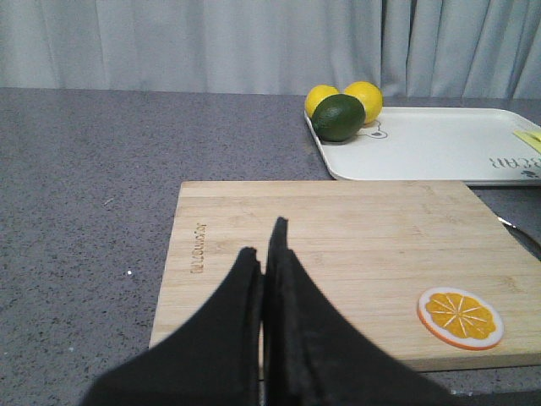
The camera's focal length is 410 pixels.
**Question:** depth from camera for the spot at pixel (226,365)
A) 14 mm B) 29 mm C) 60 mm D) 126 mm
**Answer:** C) 60 mm

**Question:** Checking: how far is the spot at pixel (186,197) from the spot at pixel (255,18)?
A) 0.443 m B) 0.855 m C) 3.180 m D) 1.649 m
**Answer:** A) 0.443 m

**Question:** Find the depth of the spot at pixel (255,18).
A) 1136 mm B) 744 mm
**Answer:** B) 744 mm

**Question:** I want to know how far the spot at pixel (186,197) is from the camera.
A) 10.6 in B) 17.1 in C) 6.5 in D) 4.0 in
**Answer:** B) 17.1 in

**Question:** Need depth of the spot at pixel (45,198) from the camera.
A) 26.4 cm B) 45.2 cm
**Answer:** B) 45.2 cm

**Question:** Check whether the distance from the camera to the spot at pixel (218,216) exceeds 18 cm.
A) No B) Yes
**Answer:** B) Yes

